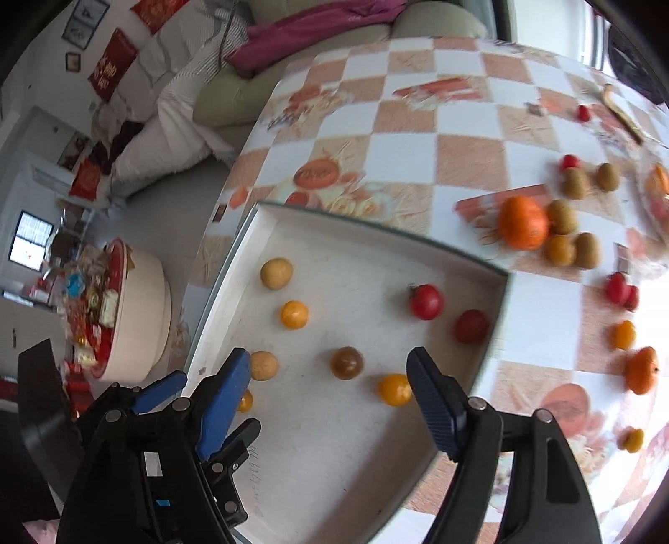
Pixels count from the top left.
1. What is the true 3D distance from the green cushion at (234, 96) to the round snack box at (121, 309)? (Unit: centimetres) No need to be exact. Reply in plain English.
A string stretched from the green cushion at (234, 96) to the round snack box at (121, 309) would measure 93 centimetres.
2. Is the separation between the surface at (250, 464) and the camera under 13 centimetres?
Nope
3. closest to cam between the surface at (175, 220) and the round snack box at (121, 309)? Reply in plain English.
Weighing the surface at (175, 220) against the round snack box at (121, 309) for camera distance, the nearer is the round snack box at (121, 309).
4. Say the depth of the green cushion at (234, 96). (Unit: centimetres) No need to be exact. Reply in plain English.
The distance from the camera to the green cushion at (234, 96) is 61 centimetres.
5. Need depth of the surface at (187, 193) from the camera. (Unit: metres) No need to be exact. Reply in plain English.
The distance from the camera to the surface at (187, 193) is 1.35 metres.
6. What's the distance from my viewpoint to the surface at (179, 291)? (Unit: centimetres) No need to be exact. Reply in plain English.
The surface at (179, 291) is at a depth of 114 centimetres.
